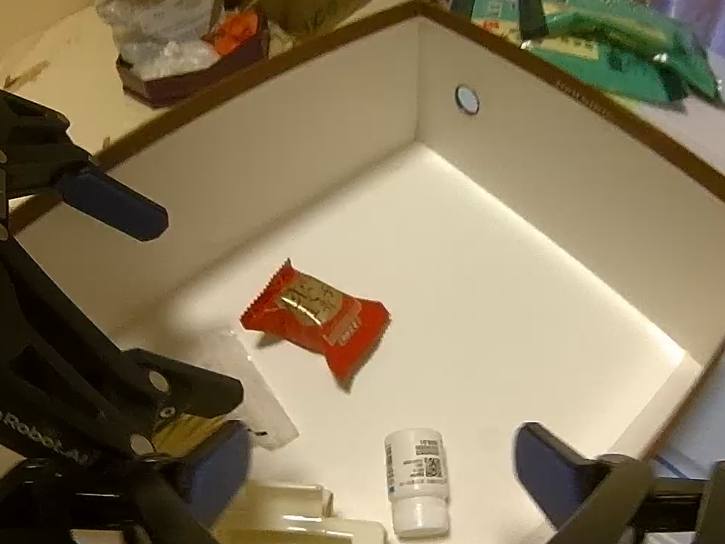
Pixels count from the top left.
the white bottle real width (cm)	3
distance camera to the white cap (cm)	22
